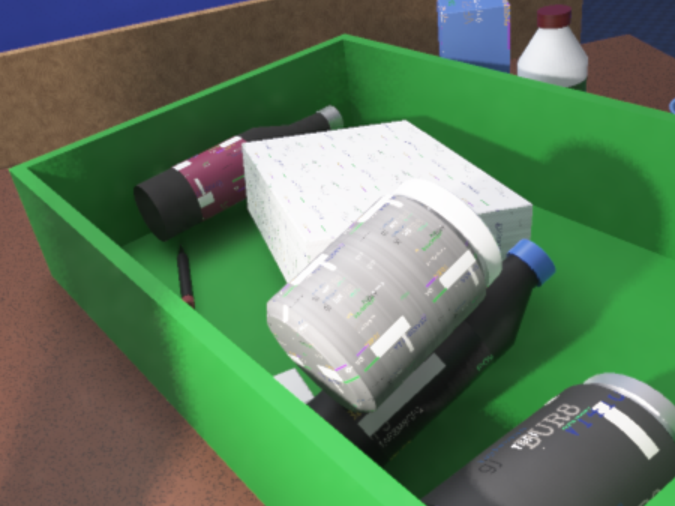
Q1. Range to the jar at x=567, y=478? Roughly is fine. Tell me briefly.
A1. 0.37 metres, roughly.

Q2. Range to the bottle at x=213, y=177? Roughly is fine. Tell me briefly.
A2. 0.73 metres, roughly.

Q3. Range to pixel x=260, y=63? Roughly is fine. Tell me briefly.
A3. 1.16 metres, roughly.

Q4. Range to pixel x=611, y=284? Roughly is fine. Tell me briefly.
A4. 0.63 metres, roughly.

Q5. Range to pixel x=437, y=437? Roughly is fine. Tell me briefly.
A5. 0.51 metres, roughly.

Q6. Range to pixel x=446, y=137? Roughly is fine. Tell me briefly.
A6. 0.80 metres, roughly.

